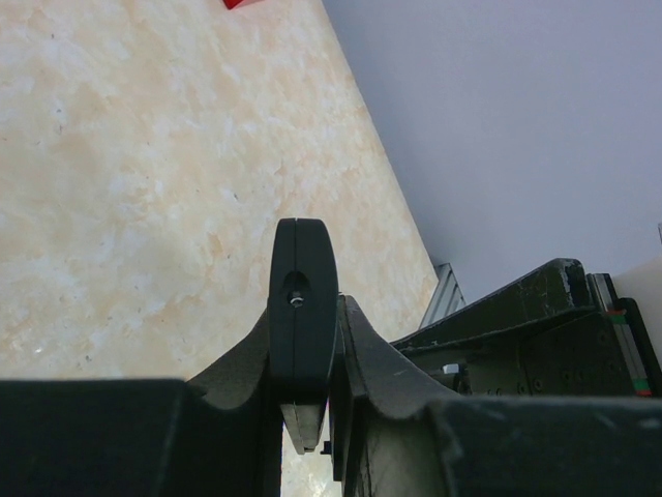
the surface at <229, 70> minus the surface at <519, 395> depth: 23.8 centimeters
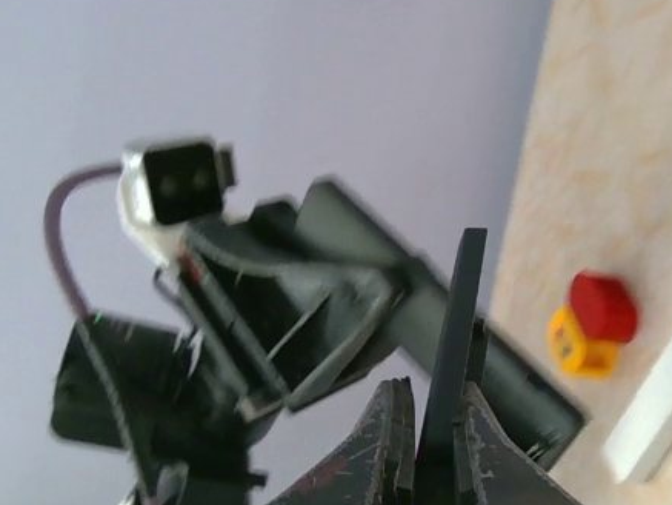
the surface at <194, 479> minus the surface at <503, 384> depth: 14.7 centimeters
